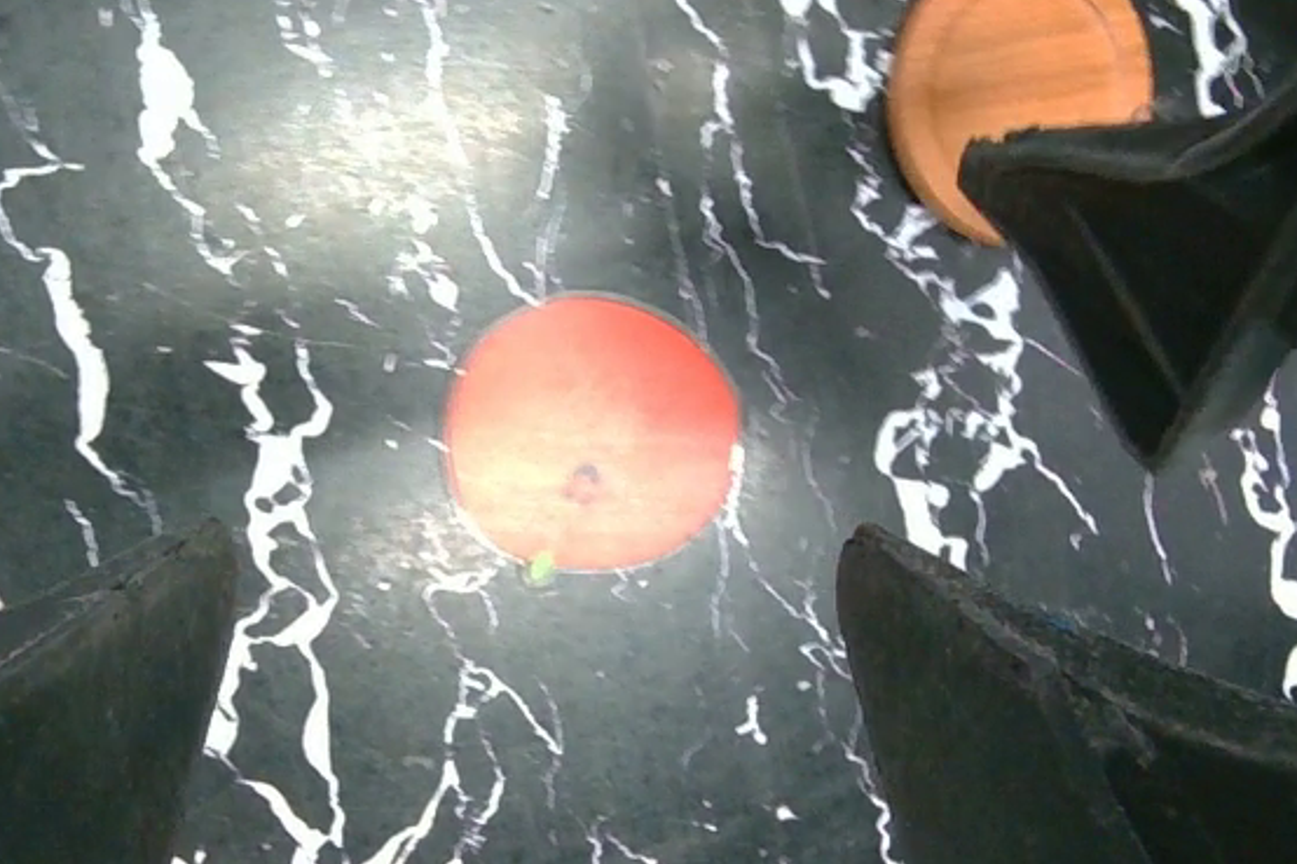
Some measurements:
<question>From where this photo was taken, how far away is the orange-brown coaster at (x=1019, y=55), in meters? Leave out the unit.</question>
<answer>0.301</answer>
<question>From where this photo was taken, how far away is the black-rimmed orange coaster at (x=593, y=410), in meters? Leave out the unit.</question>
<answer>0.287</answer>
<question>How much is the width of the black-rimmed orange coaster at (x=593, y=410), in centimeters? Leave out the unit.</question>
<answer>8.6</answer>
